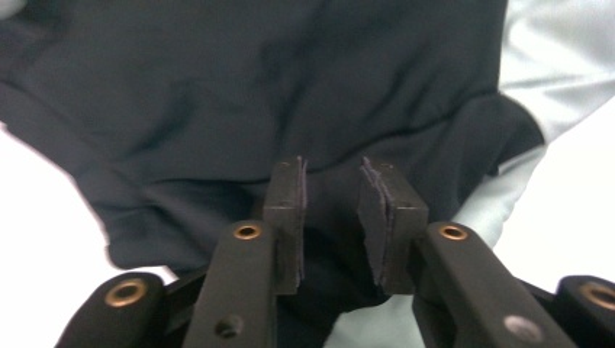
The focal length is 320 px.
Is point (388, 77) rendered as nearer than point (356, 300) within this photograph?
No

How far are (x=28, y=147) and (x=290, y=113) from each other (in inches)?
5.92

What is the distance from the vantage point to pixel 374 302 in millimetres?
115

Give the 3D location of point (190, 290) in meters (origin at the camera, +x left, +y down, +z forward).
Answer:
(0.025, 0.025, 0.067)

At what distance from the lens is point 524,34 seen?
0.563 ft

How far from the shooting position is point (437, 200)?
0.132 metres

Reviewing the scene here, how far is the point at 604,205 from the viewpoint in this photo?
139mm

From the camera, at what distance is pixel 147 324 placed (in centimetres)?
5.1

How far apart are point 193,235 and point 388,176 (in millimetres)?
91

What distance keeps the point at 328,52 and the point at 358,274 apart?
119 mm

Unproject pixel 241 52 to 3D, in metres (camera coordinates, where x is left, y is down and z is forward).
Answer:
(0.037, -0.068, 0.177)

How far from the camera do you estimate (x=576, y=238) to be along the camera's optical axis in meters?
0.133

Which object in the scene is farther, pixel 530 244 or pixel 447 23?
pixel 447 23

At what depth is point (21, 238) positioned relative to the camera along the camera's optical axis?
0.502 ft

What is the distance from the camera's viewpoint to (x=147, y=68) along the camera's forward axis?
0.181 meters

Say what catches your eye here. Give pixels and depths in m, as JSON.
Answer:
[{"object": "cloth", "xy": [329, 210], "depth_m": 0.137}]

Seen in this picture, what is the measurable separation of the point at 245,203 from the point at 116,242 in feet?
0.194
